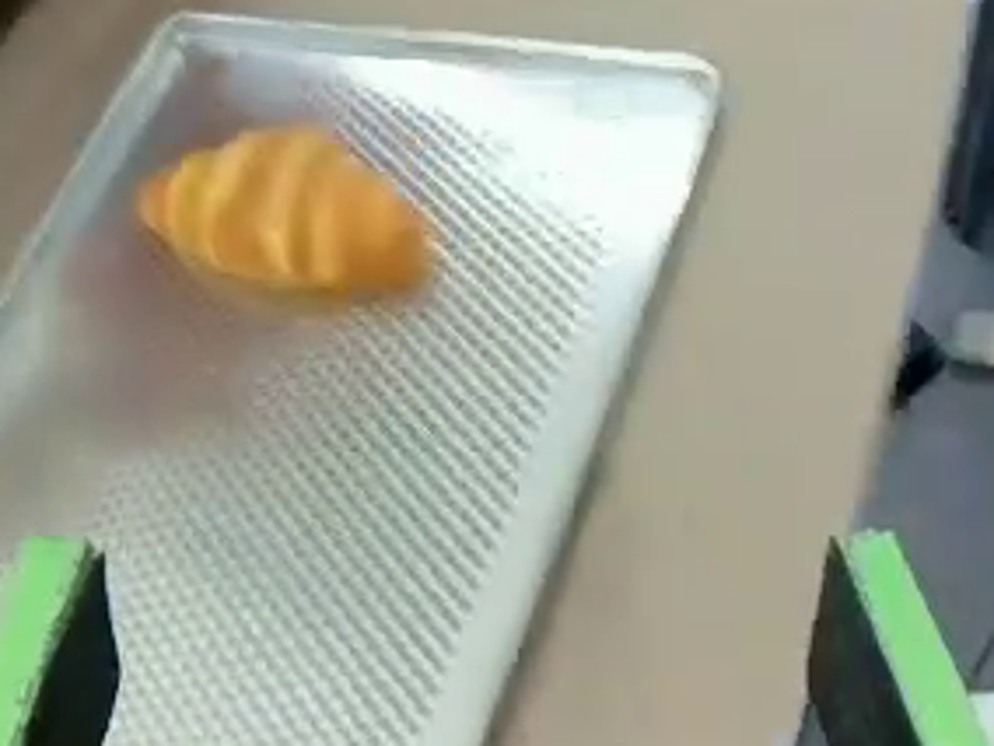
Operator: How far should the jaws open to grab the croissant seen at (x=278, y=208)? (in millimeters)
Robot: 69 millimeters
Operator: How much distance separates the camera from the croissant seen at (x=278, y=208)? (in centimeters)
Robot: 52.0 centimeters
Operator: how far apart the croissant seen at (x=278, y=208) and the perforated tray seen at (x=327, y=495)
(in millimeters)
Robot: 119 millimeters
